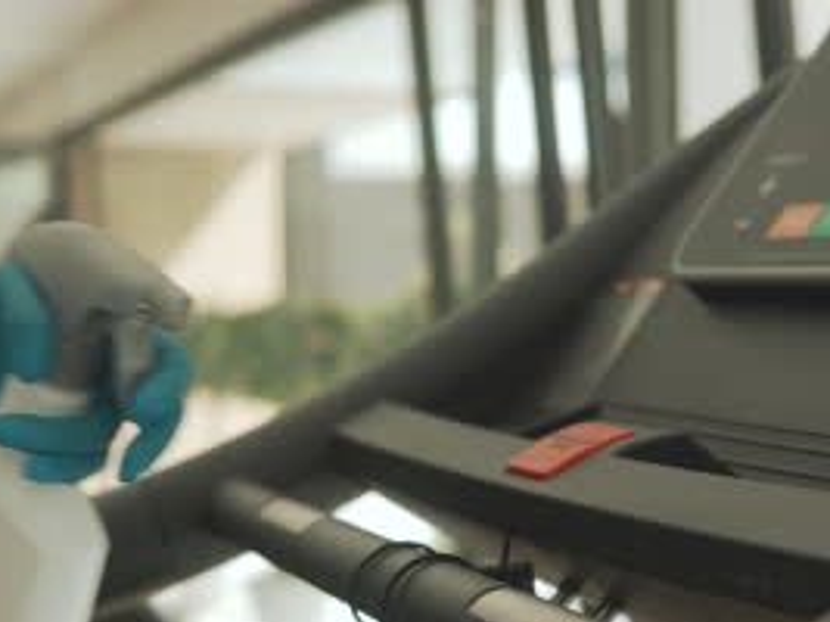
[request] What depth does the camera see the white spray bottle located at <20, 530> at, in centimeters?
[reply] I'd estimate 105.2 centimeters.
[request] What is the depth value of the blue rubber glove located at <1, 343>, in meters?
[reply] The blue rubber glove located at <1, 343> sits about 1.105 meters away.
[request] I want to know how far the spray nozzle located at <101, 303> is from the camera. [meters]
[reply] About 1.034 meters.
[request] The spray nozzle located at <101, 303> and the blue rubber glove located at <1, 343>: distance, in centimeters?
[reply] Roughly 9.7 centimeters in a straight line.
